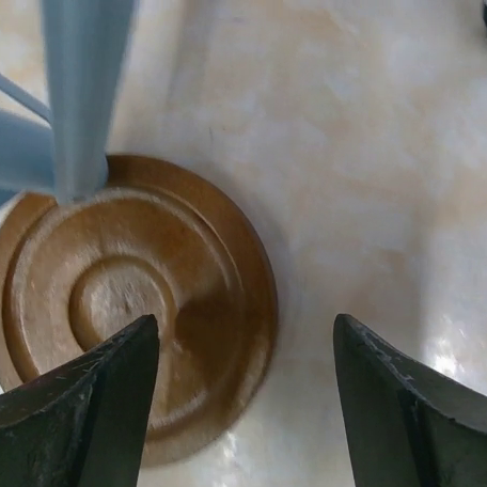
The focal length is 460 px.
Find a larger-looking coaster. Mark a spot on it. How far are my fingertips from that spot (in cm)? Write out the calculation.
Where the fingertips would meet: at (245, 323), depth ≈ 14.9 cm
Larger-looking coaster: at (152, 250), depth ≈ 15.9 cm
Ahead = object depth - fingertip depth = 15.9 - 14.9 = 1.0 cm
Right of the fingertips ≈ -3.2 cm
Down from the fingertips ≈ -2.4 cm
Total distance = √(ahead² + right² + down²) = √(1.0² + (-3.2)² + (-2.4)²) = 4.1 cm
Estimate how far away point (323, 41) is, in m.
0.152
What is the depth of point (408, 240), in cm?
14.9
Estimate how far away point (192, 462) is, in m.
0.167
